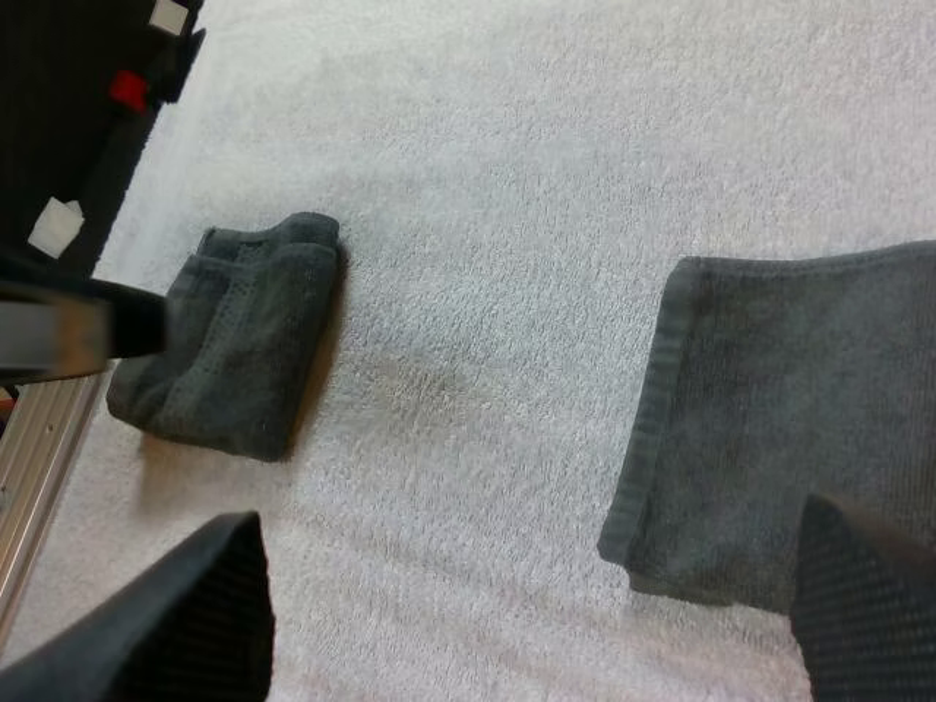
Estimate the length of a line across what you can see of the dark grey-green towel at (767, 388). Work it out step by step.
Real size ≈ 16.3 cm
Endpoints: (767, 262), (767, 609)
Apparent size = 609 - 262 = 347 px
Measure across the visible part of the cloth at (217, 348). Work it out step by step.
Real size ≈ 14.7 cm
Endpoints: (191, 444), (249, 234)
Apparent size = sqrt((249 - 191)^2 + (444 - 234)^2) = 218 px
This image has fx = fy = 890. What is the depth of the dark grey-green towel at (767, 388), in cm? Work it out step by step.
Depth = focal length * real size / apparent size = 890 * 16.3 / 347 = 41.8 cm
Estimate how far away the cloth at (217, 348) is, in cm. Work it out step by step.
Depth = focal length * real size / apparent size = 890 * 14.7 / 218 = 60.0 cm
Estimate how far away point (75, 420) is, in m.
0.654
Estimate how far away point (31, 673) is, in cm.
7.4
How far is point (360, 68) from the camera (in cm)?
64.6
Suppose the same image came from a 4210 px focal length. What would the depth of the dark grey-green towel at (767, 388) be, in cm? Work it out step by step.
Depth = focal length * real size / apparent size = 4210 * 16.3 / 347 = 197.8 cm
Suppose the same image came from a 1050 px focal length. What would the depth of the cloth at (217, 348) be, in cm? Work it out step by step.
Depth = focal length * real size / apparent size = 1050 * 14.7 / 218 = 70.8 cm
